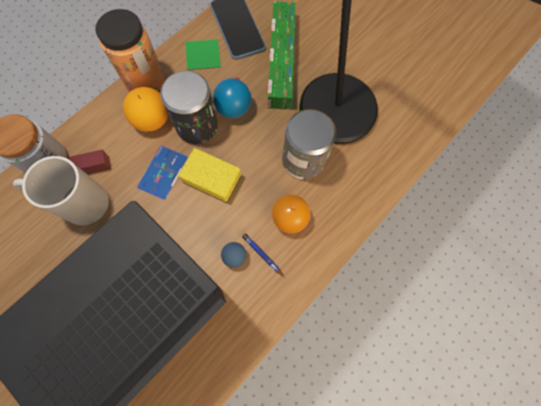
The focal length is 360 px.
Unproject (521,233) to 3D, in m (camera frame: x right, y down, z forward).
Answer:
(0.874, 0.108, 1.269)

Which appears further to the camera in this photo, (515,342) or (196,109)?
(515,342)

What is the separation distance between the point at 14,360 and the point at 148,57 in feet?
1.620

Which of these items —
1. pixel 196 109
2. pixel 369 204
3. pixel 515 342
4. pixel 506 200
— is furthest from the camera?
pixel 506 200

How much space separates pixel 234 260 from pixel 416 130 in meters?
0.399

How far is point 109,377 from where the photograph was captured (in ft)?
1.694

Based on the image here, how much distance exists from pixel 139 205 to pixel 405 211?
977 mm

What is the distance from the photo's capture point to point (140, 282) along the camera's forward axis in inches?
21.84

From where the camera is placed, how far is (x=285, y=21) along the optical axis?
67.0 cm

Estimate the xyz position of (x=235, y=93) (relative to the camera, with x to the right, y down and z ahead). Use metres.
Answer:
(-0.057, -0.179, 0.595)

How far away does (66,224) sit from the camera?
591 mm

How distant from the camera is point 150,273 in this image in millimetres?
559

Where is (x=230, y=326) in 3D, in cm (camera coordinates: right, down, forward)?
(-6.1, 18.7, 55.2)

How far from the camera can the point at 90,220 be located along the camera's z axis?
0.579 meters

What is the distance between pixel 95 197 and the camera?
1.822 ft

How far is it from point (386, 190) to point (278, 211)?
20.0 centimetres

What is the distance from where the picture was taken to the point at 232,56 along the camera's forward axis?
68.2 centimetres

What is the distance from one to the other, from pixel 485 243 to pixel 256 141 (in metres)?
1.014

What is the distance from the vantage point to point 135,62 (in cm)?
57.1

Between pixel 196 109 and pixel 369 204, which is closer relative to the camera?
pixel 196 109

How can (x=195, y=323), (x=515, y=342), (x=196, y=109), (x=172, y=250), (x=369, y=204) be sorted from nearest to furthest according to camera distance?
1. (x=195, y=323)
2. (x=196, y=109)
3. (x=172, y=250)
4. (x=369, y=204)
5. (x=515, y=342)

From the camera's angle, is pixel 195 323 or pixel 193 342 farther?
pixel 193 342

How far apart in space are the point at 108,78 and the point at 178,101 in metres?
1.054
